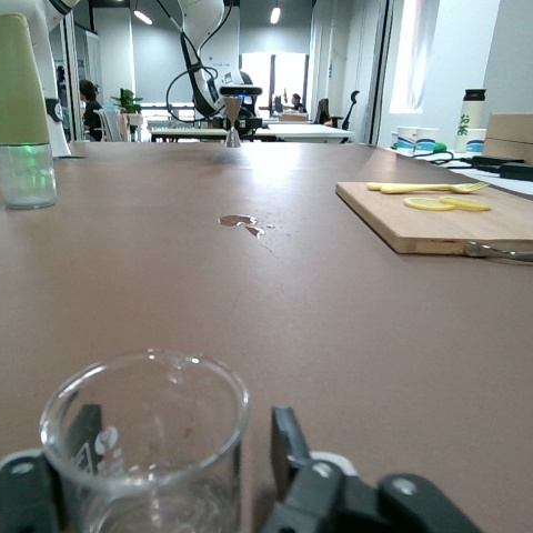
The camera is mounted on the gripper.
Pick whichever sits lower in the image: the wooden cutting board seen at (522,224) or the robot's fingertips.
the robot's fingertips
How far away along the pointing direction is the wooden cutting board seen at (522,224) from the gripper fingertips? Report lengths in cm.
28.9
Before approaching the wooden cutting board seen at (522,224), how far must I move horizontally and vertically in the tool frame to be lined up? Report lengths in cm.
right 33.5, then up 7.2
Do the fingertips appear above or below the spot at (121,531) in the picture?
above
